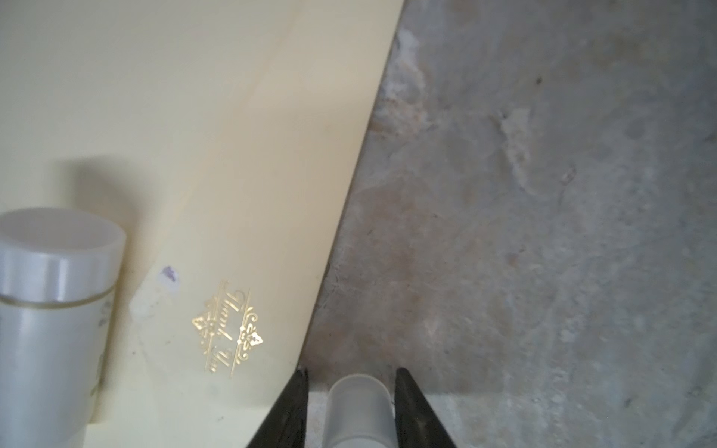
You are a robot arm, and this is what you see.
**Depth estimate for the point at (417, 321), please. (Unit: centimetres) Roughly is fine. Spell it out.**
nine centimetres

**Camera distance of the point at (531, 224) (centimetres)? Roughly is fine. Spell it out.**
eight centimetres

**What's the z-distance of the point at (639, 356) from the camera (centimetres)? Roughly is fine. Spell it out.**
nine centimetres

